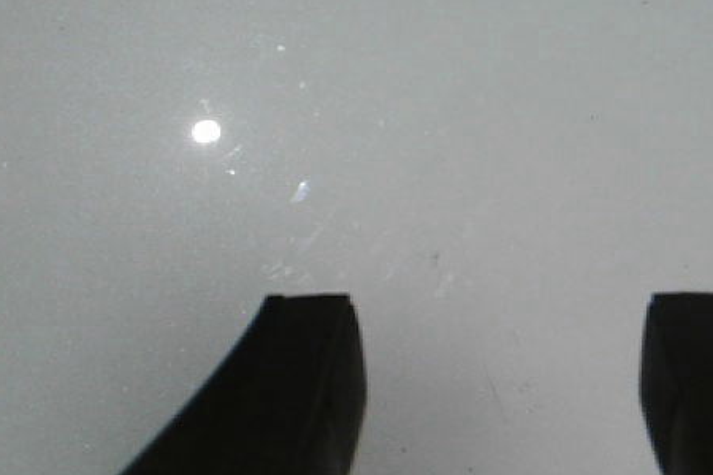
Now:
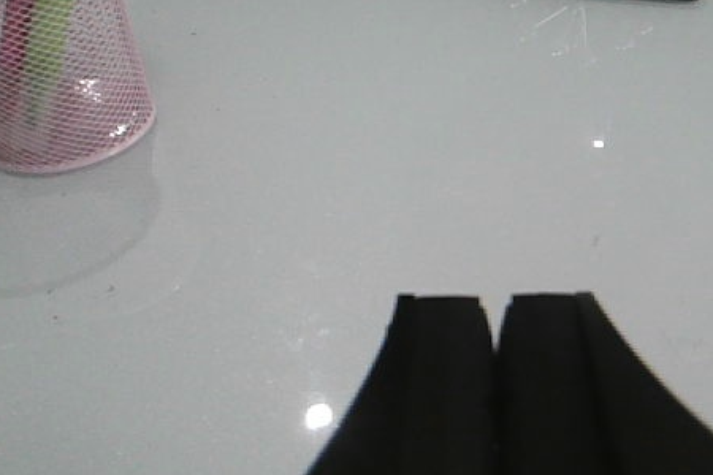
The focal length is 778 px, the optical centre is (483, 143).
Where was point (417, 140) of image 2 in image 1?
[241, 103]
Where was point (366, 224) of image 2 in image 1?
[176, 237]
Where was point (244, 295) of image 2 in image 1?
[30, 347]
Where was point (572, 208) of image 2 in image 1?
[414, 209]
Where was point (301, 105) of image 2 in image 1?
[96, 41]
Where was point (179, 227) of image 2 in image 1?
out of view
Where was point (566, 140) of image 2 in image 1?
[416, 105]
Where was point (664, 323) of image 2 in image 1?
[493, 369]
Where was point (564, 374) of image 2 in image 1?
on the gripper
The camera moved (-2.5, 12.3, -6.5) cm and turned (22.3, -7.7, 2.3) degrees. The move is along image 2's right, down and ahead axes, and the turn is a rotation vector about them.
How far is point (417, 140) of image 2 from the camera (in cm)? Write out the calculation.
Match in image 1: (241, 103)
Lens distortion: small
Corrected for the turn = (241, 103) rotated by (-22.3, 7.7, -2.3) degrees = (347, 421)
Shift in y = 421 - 140 = 281 px
Pixels from centre = 421 - 143 = 278 px
Depth = (focal length × move down - pixels from centre × move ahead) / shift = (778 × 12.3 - 278 × (-6.5)) / 281 = (9569.4 - (-1807)) / 281 = 11376.4 / 281 = 40.5 cm
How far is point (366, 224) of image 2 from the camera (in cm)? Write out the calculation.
Match in image 1: (176, 237)
Lens distortion: small
Corrected for the turn = (176, 237) rotated by (-22.3, 7.7, -2.3) degrees = (271, 577)
Shift in y = 577 - 224 = 353 px
Pixels from centre = 577 - 143 = 434 px
Depth = (focal length × move down - pixels from centre × move ahead) / shift = (778 × 12.3 - 434 × (-6.5)) / 353 = (9569.4 - (-2821)) / 353 = 12390.4 / 353 = 35.1 cm
